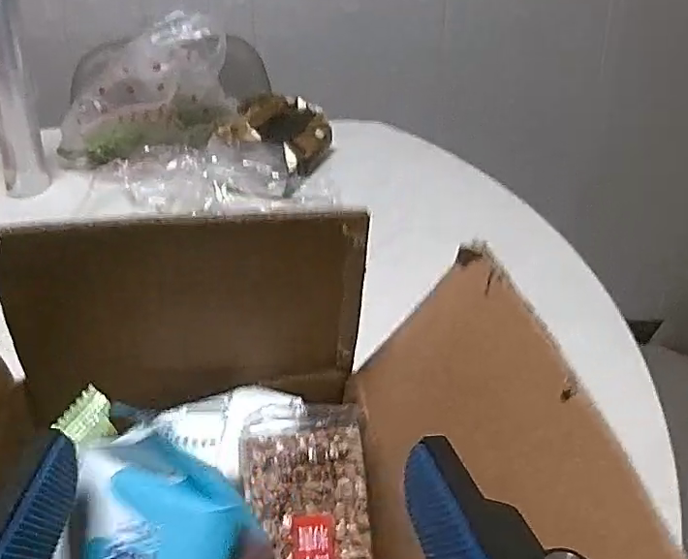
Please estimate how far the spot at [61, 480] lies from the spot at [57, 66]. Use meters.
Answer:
1.267 m
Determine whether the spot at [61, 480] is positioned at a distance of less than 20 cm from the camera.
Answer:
yes
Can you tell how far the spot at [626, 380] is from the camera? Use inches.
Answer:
16.3 in
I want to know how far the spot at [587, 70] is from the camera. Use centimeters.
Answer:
126.4 cm
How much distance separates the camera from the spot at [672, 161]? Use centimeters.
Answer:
141.8 cm
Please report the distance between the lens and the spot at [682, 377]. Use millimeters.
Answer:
908 mm
